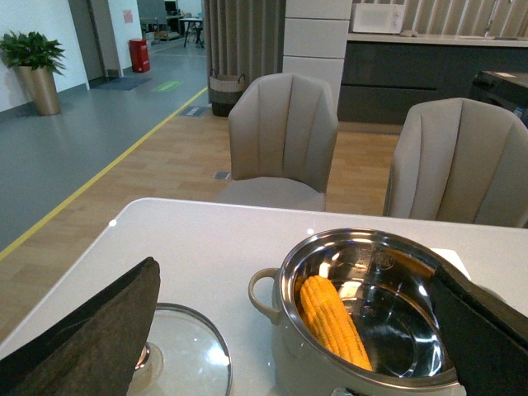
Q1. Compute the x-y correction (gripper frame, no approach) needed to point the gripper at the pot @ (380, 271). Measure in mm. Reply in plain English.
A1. The gripper should go 159 millimetres right and 249 millimetres down.

